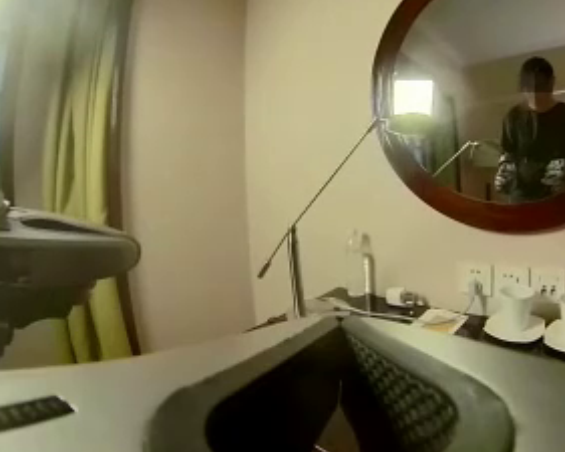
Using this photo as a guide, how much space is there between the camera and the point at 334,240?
43.64 inches

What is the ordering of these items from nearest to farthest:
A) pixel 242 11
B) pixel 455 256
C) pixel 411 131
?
pixel 411 131
pixel 455 256
pixel 242 11

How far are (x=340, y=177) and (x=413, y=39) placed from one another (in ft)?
1.73

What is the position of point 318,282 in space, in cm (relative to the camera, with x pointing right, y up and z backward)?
(13.9, -22.3, -120.3)

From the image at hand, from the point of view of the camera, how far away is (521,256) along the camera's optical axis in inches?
24.86

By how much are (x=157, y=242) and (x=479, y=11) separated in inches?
54.59

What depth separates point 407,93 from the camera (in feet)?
2.60

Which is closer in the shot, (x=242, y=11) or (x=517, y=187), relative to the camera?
(x=517, y=187)

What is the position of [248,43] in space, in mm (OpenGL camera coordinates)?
(-201, 912, -1366)

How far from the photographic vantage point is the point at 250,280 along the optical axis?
5.071 feet

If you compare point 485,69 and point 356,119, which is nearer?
point 485,69

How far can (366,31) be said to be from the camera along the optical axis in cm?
86.0

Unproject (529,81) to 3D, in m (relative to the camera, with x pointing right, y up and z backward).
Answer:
(0.599, 0.333, -0.530)

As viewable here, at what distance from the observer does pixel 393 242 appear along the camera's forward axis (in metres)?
0.92

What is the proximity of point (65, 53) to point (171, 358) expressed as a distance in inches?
57.00

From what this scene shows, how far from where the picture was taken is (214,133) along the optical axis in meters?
1.35

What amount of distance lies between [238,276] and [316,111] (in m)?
0.86

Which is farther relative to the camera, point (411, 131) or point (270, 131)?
point (270, 131)

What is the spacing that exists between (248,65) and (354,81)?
2.261ft

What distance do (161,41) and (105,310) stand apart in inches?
43.79

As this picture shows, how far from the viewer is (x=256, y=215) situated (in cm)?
145.6

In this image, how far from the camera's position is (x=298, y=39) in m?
1.10

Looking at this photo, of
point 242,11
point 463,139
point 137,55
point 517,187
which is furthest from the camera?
point 242,11
